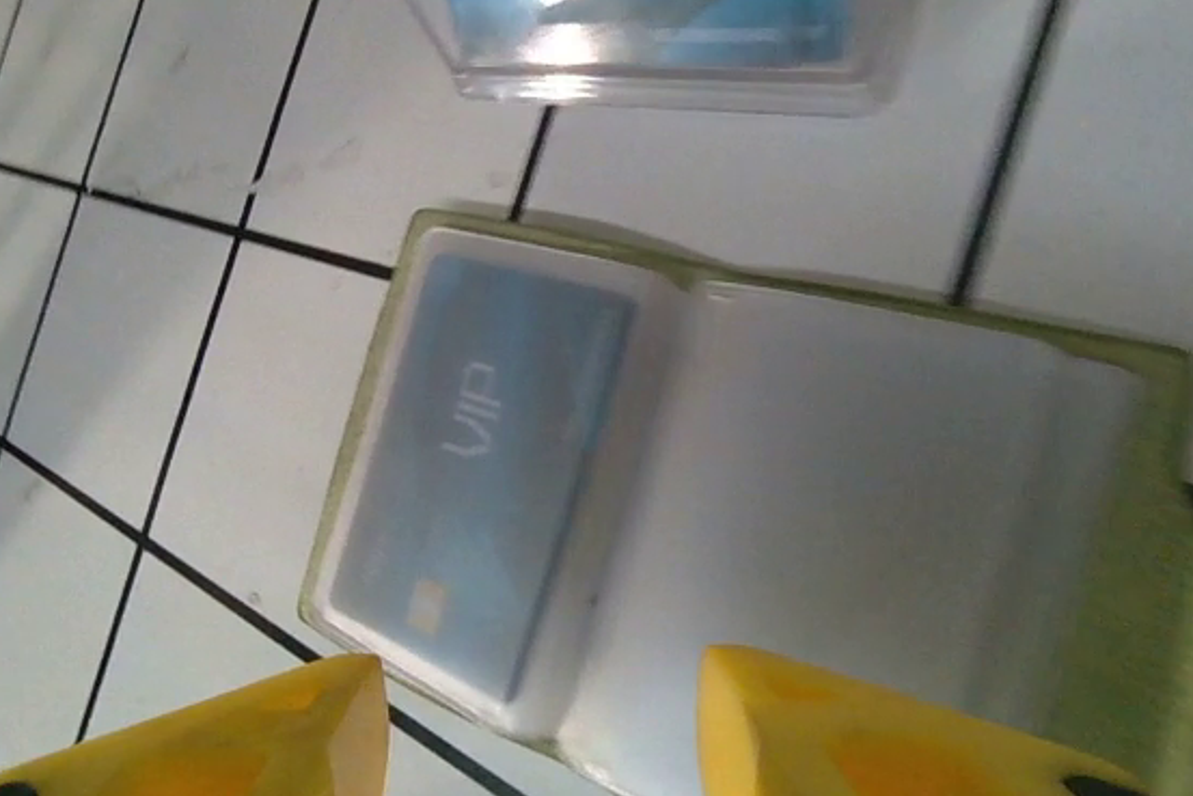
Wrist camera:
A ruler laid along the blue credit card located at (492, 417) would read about 0.086 m.
